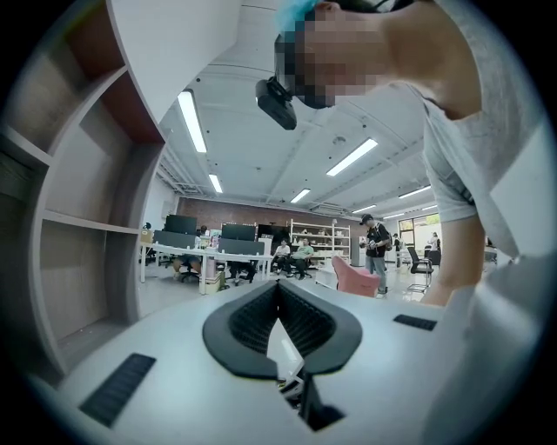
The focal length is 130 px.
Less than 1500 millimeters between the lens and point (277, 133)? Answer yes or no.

no

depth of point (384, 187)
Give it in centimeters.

348.9 centimeters, roughly.

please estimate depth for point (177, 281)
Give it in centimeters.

It's 225.7 centimeters away.

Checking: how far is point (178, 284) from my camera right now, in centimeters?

I'd estimate 210.0 centimeters.

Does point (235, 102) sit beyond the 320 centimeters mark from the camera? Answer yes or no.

no

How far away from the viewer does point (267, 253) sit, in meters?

Maybe 2.358 meters.

